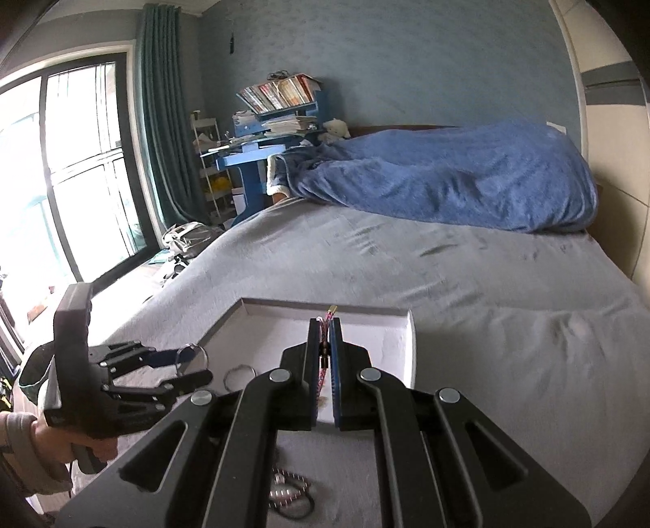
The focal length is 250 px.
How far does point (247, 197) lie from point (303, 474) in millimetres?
1974

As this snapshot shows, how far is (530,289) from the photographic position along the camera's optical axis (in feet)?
1.240

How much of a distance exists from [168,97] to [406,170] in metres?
1.957

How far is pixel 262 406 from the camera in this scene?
63mm

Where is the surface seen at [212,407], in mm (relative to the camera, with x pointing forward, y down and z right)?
(62, 42, -33)

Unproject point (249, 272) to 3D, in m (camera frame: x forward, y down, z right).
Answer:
(0.588, 0.013, -0.174)

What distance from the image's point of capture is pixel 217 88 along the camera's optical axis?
69.89 inches

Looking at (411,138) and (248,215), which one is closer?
(411,138)

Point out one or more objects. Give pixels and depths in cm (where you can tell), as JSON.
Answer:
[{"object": "blue desk", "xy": [252, 163]}, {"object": "dark green curtain", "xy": [163, 122], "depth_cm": 144.3}, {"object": "large window", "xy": [73, 163]}, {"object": "bed", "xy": [467, 276], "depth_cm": 45.9}]

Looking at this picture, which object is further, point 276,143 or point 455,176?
point 276,143

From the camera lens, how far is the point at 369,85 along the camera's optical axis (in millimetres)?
1364

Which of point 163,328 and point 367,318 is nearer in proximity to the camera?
point 367,318

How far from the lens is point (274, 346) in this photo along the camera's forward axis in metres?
0.362

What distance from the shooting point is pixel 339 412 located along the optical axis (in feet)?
0.217

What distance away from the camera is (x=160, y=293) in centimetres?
52.4

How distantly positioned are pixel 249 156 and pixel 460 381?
1.668m

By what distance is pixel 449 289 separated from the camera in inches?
16.99

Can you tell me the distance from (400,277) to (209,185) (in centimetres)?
207.0
